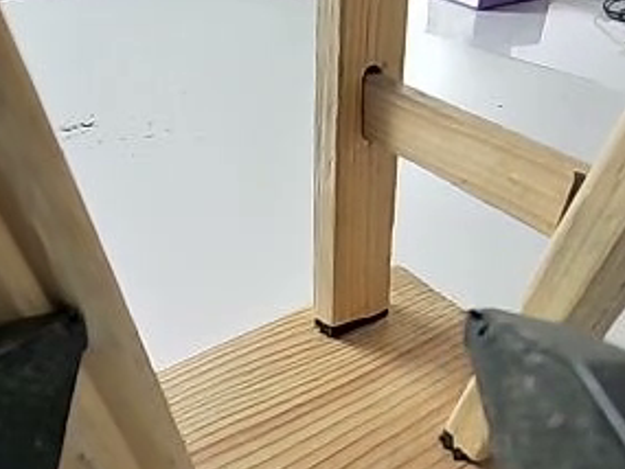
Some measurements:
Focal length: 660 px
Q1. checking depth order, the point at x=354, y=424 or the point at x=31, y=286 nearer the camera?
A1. point at x=31, y=286

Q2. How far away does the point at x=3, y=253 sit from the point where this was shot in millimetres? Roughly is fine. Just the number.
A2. 90

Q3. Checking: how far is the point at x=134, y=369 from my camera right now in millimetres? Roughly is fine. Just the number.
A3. 117

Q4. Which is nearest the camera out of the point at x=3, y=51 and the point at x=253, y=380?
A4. point at x=3, y=51

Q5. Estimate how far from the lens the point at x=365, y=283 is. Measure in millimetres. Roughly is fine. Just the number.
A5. 275

